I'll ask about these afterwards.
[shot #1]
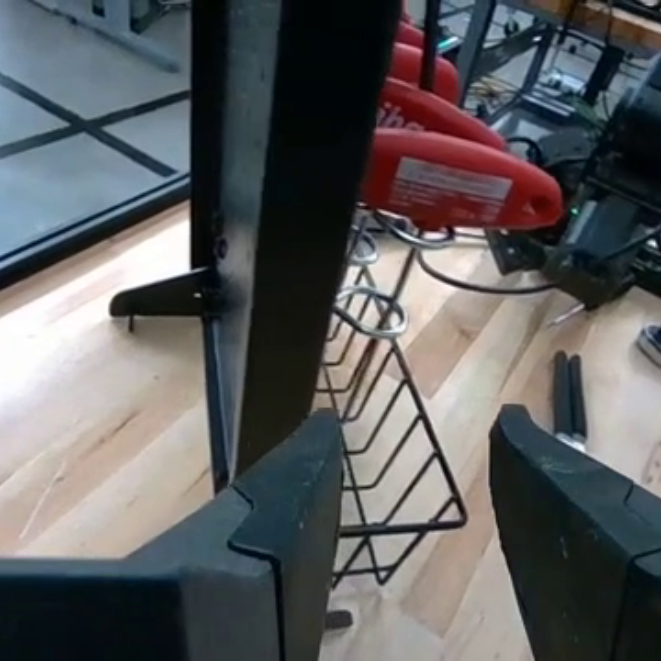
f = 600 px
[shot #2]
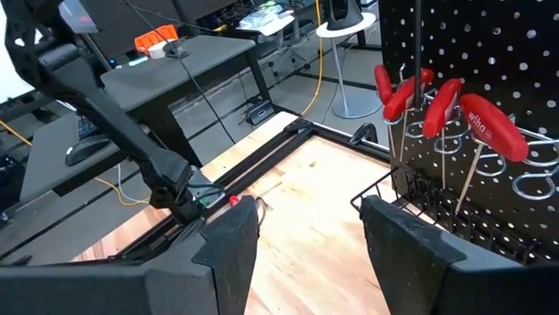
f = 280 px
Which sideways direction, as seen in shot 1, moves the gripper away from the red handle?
Left.
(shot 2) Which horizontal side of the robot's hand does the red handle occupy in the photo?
Right.
